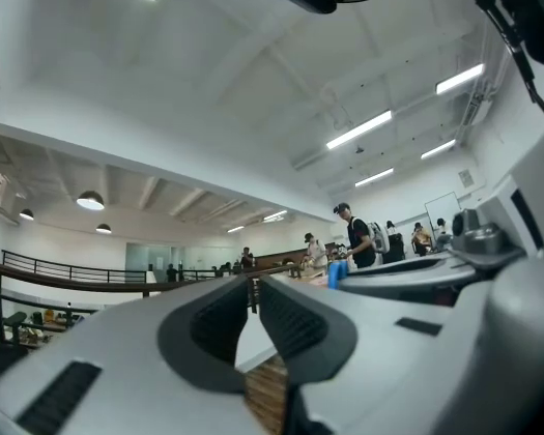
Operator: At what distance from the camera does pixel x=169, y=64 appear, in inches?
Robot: 54.1 in or so.
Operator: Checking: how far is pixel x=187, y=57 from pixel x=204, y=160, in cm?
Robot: It comes to 161.4 cm.
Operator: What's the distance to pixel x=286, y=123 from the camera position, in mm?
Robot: Around 3030 mm.
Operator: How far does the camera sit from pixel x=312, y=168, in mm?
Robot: The depth is 4559 mm.
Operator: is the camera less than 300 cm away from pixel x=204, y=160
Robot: Yes
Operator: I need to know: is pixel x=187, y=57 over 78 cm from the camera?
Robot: Yes
